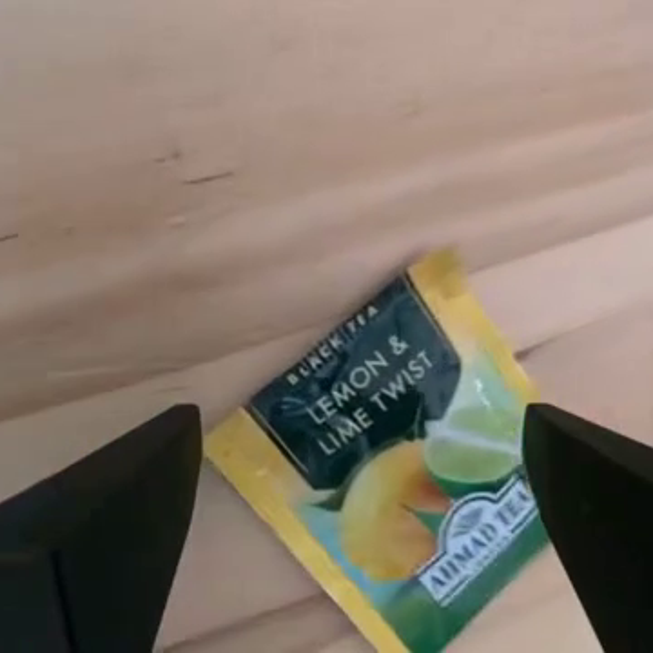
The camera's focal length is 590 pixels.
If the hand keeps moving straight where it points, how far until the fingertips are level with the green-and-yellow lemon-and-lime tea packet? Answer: Around 1.2 centimeters.
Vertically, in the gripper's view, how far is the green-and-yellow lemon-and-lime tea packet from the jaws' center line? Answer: Down by 1.1 centimeters.
